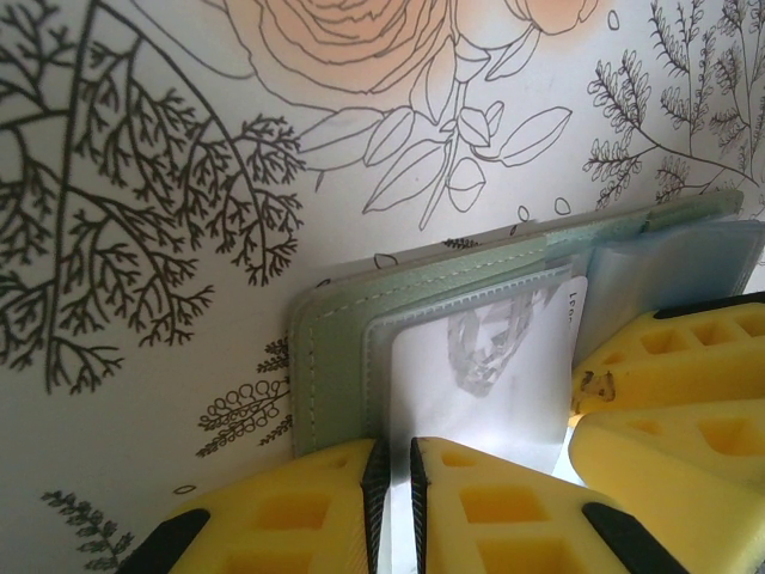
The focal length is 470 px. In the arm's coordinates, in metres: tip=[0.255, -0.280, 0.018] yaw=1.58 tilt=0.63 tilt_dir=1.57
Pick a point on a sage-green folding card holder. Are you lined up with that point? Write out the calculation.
Sage-green folding card holder: pixel (329, 359)
Going straight down, the gripper lands at: (395, 458)
Gap right in the image ≈ -0.011 m
Gap up in the image ≈ 0.027 m
Image right, in the arm's axes = (cos(yaw), sin(yaw)) = (cos(1.58), sin(1.58)) = (-0.009, 1.000)
Image up, in the arm's axes = (-sin(yaw), cos(yaw)) = (-1.000, -0.009)
Move = gap right * image right + gap up * image up = -0.011 * (-0.009, 1.000) + 0.027 * (-1.000, -0.009) = (-0.027, -0.011) m
New position = tip + move = (0.255, -0.280) + (-0.027, -0.011) = (0.228, -0.291) m
Length of the move = sqrt((-0.027)^2 + (-0.011)^2) = 0.029 m
Lined up (within 0.02 m)? 0.029 >= 0.02, so no
